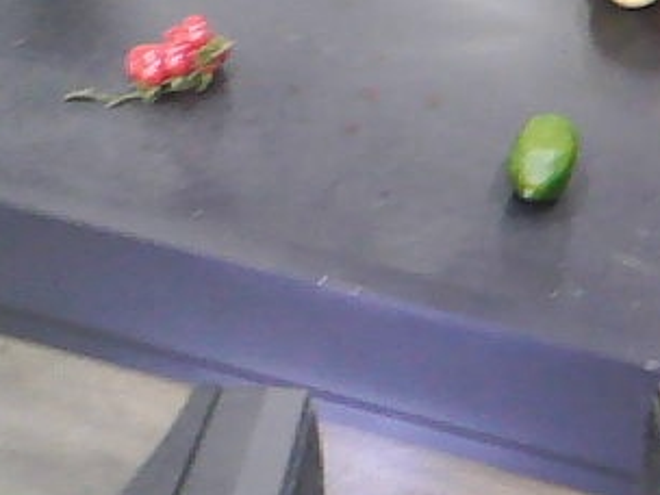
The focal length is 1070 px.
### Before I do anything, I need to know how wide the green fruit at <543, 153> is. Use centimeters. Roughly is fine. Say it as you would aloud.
five centimetres

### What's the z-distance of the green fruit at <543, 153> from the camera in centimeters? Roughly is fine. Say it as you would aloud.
seventy-eight centimetres

